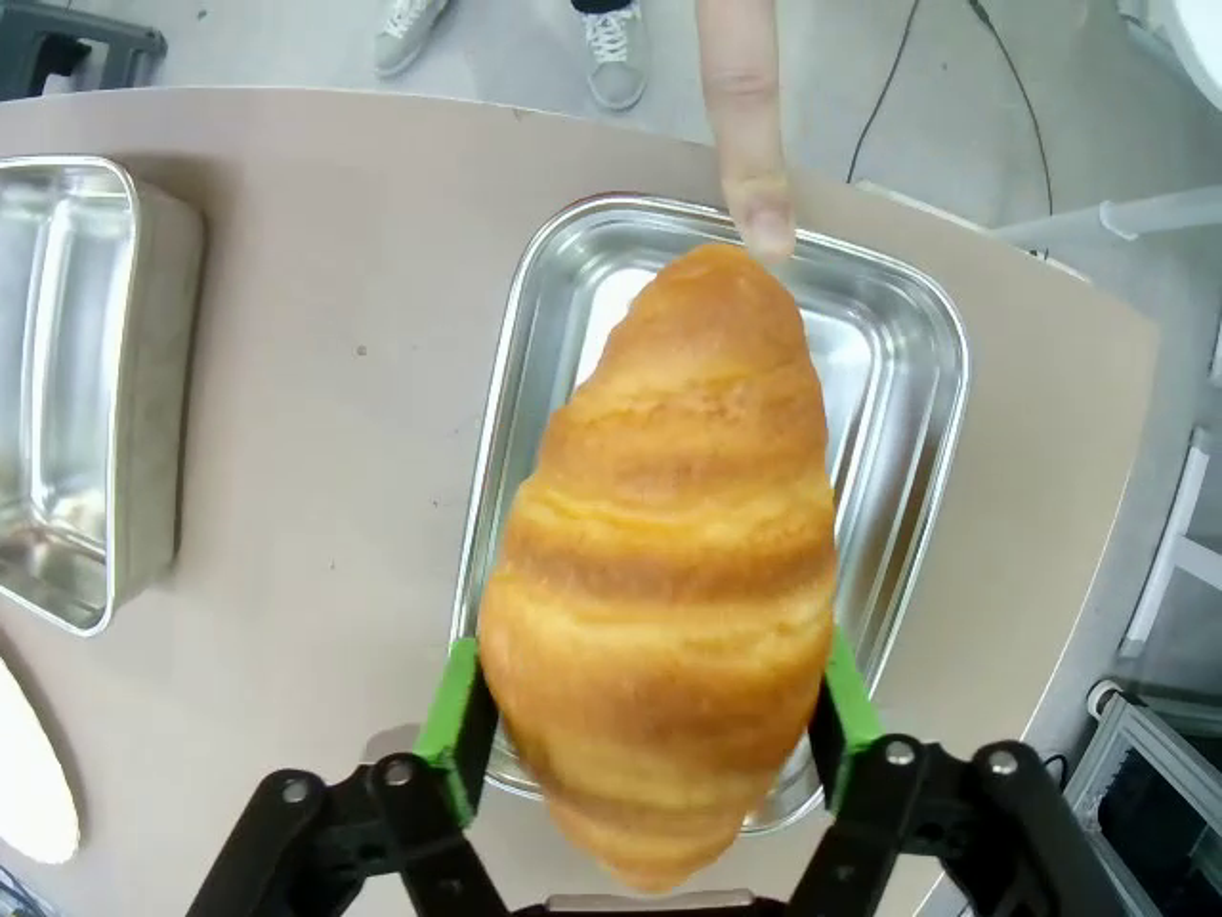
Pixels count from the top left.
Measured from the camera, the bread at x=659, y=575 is 9.6 centimeters away.
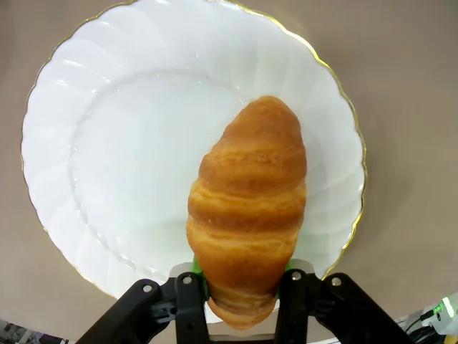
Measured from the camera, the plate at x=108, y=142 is 13.4 centimeters away.
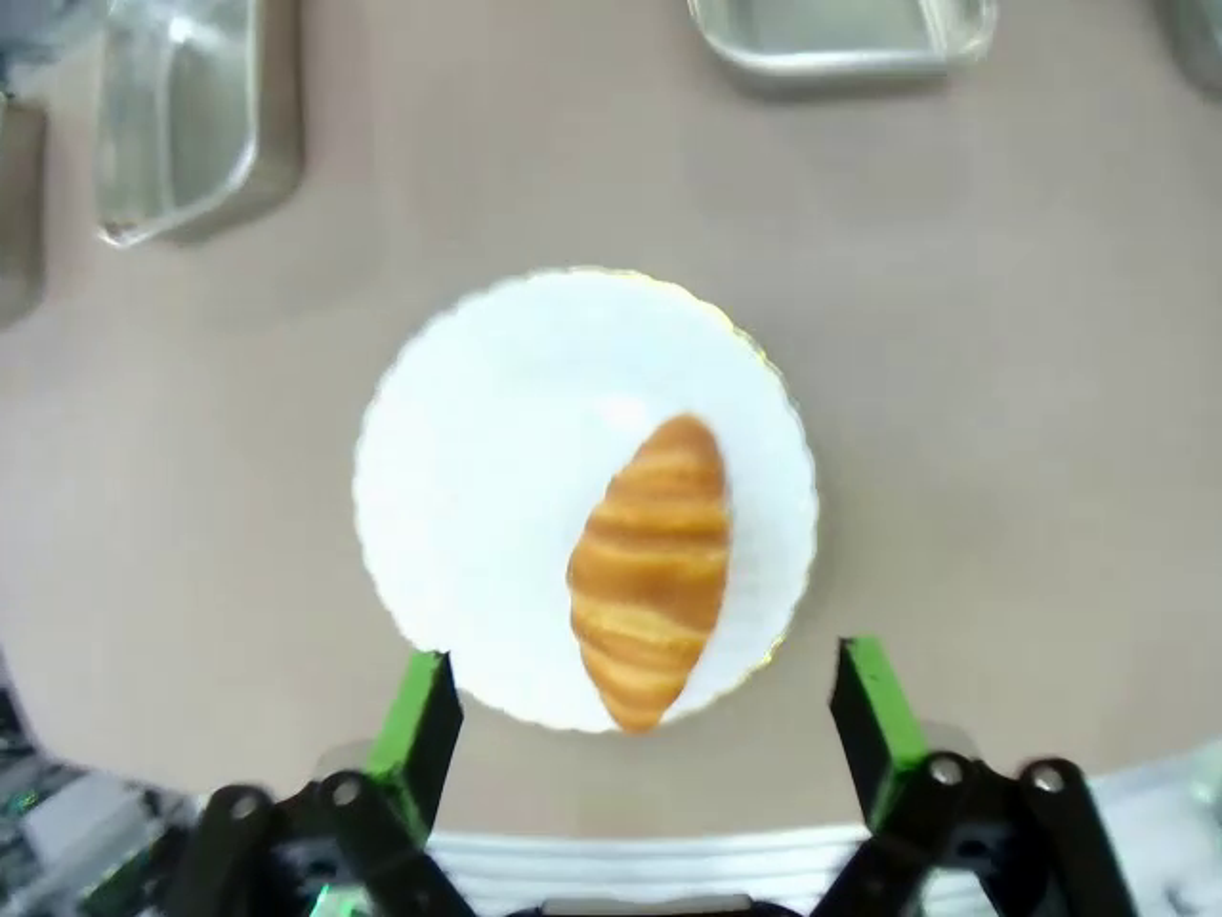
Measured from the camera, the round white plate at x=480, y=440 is 31.7 centimeters away.
